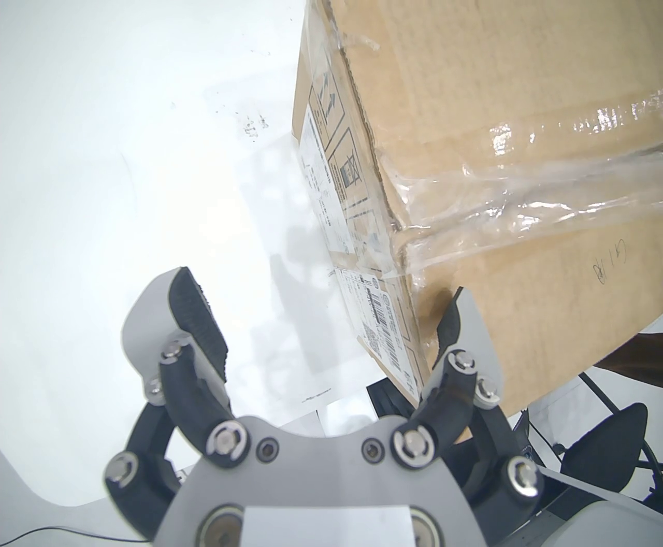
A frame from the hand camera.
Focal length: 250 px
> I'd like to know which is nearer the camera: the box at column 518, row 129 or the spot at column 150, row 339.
spot at column 150, row 339
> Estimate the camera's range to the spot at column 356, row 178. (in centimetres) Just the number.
12.5
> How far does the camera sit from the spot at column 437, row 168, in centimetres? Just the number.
11.0
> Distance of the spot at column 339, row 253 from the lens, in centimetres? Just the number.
22.4
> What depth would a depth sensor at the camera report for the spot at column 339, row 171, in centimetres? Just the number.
14.7
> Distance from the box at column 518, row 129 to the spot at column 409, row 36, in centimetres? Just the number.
6.8
